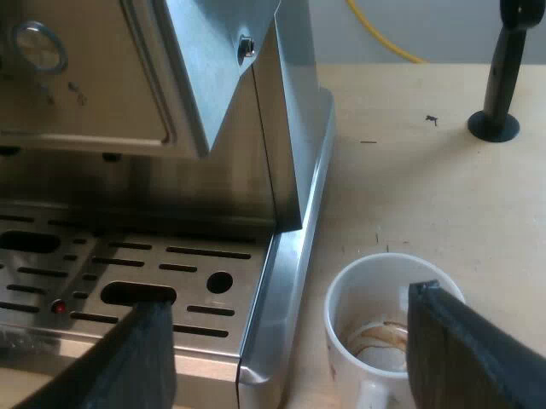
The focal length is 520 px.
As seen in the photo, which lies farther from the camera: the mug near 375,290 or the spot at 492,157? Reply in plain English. The spot at 492,157 is further away.
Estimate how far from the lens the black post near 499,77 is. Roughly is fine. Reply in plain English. The black post near 499,77 sits about 0.49 meters away.
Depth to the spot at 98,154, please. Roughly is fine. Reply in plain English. Somewhere near 0.40 meters.
